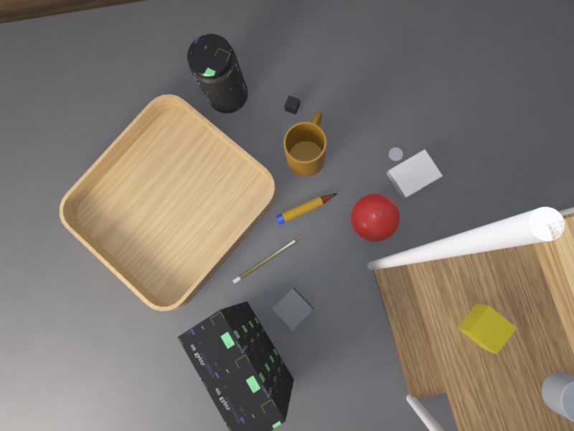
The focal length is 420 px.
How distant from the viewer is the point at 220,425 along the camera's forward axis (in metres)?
0.697

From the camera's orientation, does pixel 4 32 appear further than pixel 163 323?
Yes

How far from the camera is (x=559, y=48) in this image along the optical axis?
75.8 cm

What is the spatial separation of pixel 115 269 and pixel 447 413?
1.956 feet

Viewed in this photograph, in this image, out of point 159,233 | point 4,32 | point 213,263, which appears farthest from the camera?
point 4,32

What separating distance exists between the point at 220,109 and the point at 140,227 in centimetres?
25.8

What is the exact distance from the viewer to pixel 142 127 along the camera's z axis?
76.6 cm

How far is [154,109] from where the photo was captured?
2.490 ft

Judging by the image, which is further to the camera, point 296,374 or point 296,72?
point 296,72

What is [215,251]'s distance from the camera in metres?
0.739

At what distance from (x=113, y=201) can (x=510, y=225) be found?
0.711 metres

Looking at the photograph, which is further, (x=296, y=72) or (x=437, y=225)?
(x=296, y=72)

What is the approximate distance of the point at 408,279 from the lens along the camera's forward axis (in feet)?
2.288

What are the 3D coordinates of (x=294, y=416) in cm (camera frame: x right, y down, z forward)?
(1.2, 33.3, 69.2)

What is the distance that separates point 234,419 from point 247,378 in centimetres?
4.9

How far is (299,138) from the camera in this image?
740 millimetres

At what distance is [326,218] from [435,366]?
29.9 cm

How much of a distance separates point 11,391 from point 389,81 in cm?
87.2

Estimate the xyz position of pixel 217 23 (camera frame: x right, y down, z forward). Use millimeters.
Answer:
(-134, -373, 810)

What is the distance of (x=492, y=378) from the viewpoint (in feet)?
1.370

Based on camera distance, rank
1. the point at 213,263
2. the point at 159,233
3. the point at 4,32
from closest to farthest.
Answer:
1. the point at 213,263
2. the point at 159,233
3. the point at 4,32

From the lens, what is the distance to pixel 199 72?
63.8 cm

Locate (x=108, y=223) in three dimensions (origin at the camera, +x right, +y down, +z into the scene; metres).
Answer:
(-0.325, 0.015, 0.760)
